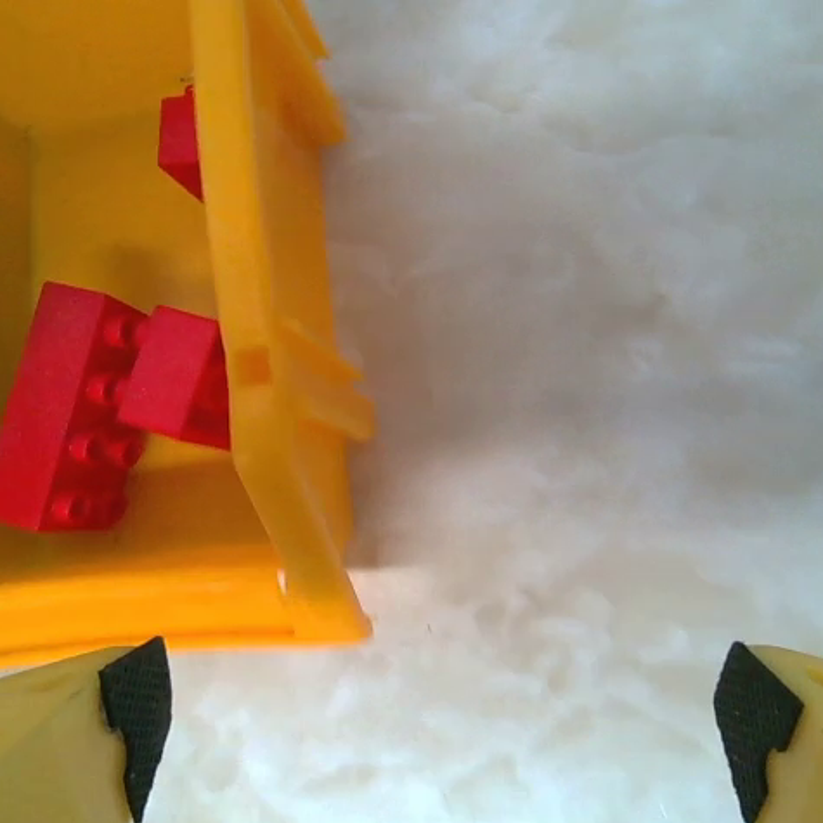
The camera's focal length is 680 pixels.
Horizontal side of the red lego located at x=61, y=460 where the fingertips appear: right
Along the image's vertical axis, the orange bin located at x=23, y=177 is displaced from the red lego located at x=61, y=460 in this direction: up.
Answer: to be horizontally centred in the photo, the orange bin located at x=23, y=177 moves right.
